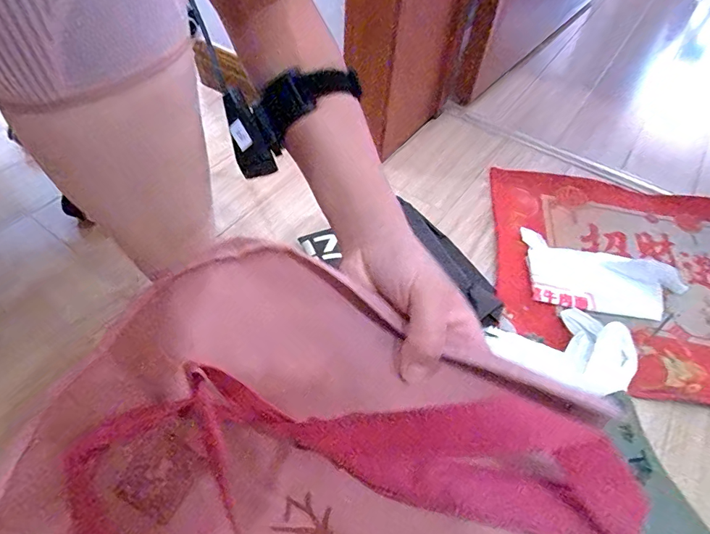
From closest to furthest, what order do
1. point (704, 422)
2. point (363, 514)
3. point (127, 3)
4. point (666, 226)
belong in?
point (127, 3) < point (363, 514) < point (704, 422) < point (666, 226)

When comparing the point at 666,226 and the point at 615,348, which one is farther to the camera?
the point at 666,226

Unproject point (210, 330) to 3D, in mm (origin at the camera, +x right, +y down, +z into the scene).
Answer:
(-101, 45, 297)

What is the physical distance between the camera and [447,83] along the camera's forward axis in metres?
0.844

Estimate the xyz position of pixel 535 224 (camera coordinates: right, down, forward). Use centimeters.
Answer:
(29.2, -6.9, 68.6)

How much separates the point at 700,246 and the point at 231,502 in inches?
29.99

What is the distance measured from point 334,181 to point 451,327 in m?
0.139

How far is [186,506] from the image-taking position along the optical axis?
221 millimetres

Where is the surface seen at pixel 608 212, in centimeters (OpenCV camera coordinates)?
(41.4, -8.8, 69.0)

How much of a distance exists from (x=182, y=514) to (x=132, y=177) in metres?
0.204

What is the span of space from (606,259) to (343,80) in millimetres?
498

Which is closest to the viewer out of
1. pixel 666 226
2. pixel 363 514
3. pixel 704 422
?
pixel 363 514

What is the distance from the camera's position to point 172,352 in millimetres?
281

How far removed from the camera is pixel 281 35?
12.48 inches

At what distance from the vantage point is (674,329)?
1.861 ft

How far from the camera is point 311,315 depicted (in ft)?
0.965

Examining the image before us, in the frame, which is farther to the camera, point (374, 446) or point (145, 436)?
point (145, 436)

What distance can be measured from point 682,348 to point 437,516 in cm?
51.3

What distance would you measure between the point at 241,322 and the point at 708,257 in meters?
0.712

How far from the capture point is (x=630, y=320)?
0.573 m

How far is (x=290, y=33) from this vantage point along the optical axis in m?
0.319

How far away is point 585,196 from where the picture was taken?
2.395 feet

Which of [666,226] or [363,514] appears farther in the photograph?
[666,226]
